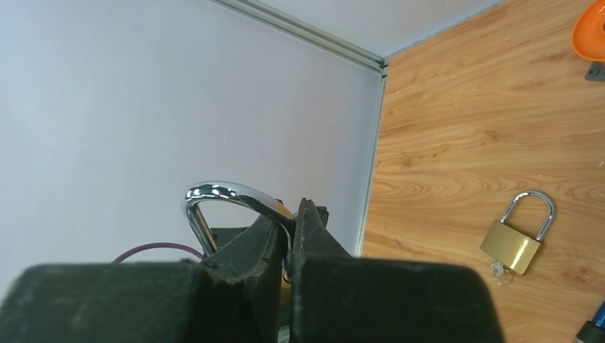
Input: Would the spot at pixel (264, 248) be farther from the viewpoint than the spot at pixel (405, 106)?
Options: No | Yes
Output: No
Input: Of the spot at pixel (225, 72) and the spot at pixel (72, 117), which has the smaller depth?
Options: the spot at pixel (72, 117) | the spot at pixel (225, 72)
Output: the spot at pixel (72, 117)
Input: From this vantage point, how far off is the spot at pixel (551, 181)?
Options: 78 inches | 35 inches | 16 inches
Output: 16 inches
